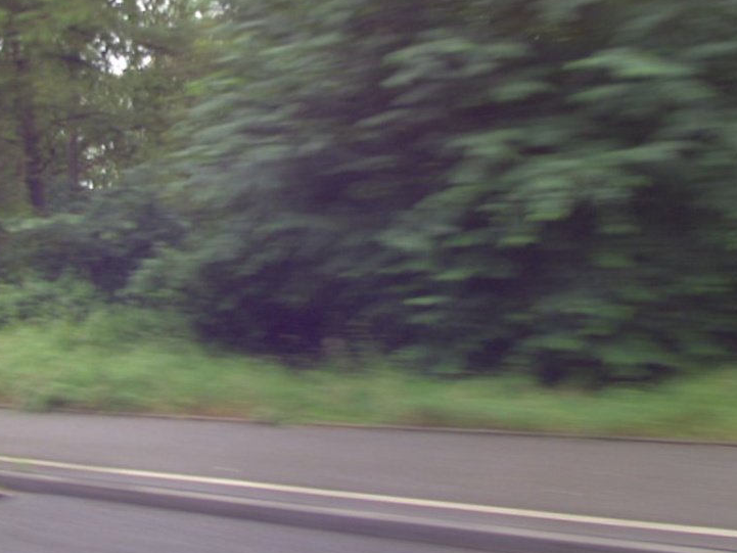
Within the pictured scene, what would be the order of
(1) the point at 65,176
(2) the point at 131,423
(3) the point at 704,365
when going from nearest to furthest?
1. (3) the point at 704,365
2. (2) the point at 131,423
3. (1) the point at 65,176

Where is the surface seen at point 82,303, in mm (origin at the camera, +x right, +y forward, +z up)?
(-5009, 17458, -433)

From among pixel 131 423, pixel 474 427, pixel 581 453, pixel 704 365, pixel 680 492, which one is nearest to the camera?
pixel 680 492

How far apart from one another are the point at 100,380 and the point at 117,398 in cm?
30

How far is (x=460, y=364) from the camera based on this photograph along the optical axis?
1124 centimetres

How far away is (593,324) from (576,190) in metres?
1.49

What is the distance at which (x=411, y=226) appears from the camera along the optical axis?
11264mm

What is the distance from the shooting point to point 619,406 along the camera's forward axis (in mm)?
9607

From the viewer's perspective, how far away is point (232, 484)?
8.22 m

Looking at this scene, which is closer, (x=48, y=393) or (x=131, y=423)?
(x=131, y=423)

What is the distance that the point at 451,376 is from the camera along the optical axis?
12120mm

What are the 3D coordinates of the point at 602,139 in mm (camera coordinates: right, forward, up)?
(2512, 12530, 1483)

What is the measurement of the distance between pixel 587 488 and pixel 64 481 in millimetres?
4236

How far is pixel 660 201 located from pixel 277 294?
599 centimetres

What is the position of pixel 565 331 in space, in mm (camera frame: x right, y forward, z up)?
(1871, 10889, -545)

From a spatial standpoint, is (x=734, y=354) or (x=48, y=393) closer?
(x=734, y=354)

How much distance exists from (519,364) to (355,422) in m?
2.41

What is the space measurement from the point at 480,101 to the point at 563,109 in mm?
995

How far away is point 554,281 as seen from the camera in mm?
11327

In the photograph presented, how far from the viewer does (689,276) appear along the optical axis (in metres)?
10.6

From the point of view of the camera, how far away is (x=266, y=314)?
15128 mm

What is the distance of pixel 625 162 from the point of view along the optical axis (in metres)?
9.68

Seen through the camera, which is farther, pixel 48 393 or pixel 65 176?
pixel 65 176
